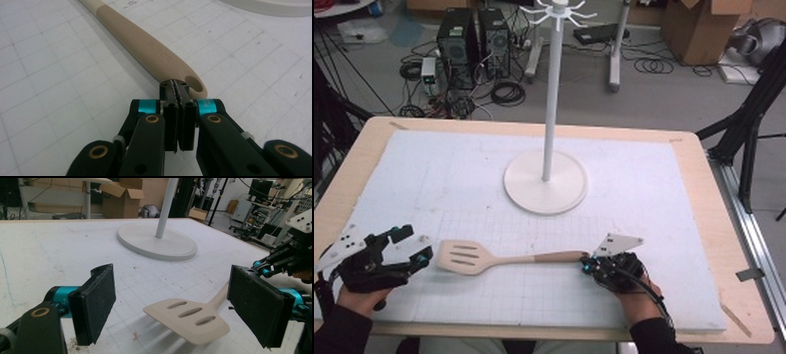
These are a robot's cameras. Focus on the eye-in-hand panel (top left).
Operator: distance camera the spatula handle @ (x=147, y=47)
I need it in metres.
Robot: 0.11
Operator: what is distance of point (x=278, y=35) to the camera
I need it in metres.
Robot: 0.15
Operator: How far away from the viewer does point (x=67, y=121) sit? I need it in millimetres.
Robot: 104
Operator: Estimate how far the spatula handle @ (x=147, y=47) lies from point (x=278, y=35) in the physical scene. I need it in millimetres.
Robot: 127
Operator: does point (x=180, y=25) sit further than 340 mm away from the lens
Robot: no
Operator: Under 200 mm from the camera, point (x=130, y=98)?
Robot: yes
